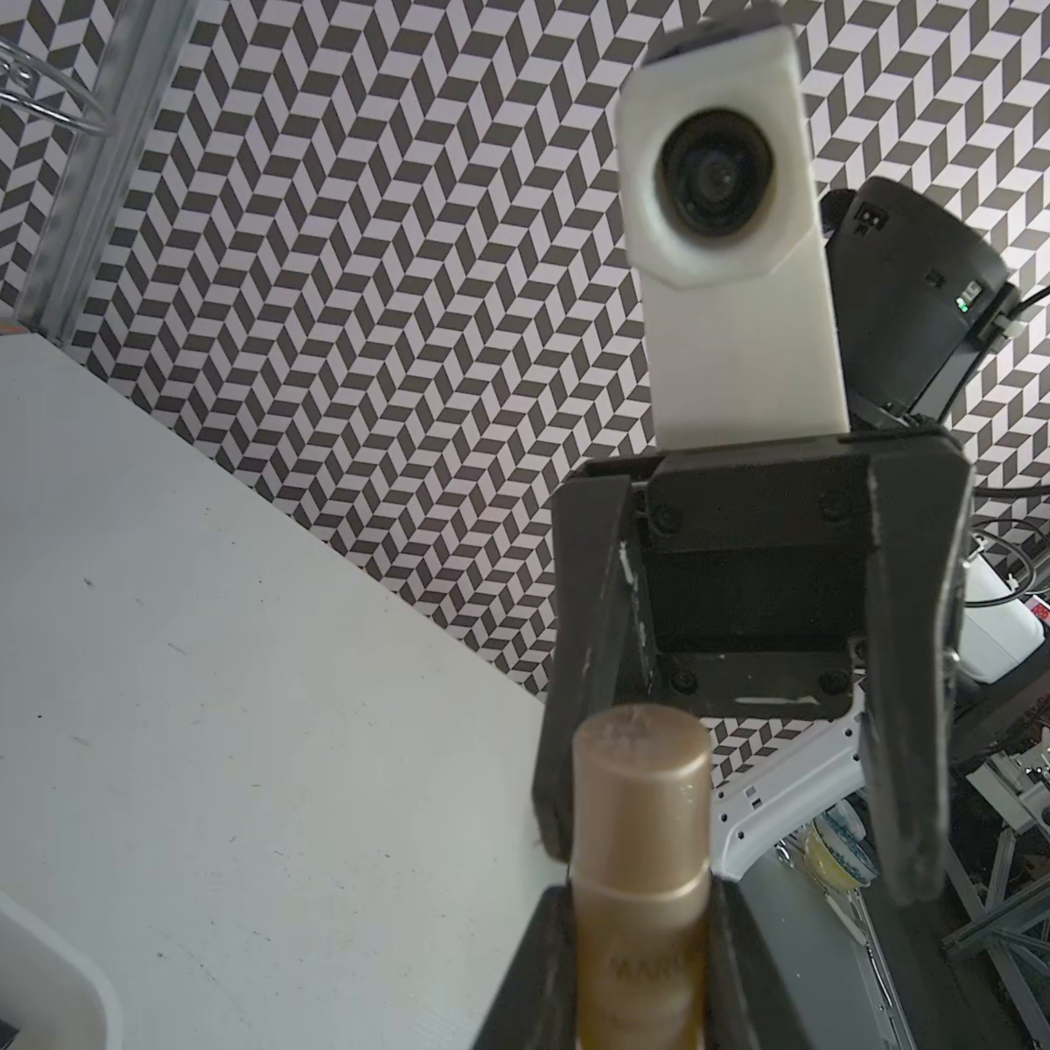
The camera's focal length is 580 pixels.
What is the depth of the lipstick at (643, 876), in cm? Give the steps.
Physical span ≈ 2.0 cm
Endpoints: (569, 876), (710, 877)
Span in the image = √((710 - 569)² + (877 - 876)²) = 141 px
Depth = focal length × physical span / span in the image = 580 × 2.0 / 141 = 8.2 cm
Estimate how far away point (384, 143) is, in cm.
56.2
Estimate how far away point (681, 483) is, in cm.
14.5
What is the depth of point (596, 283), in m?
0.607
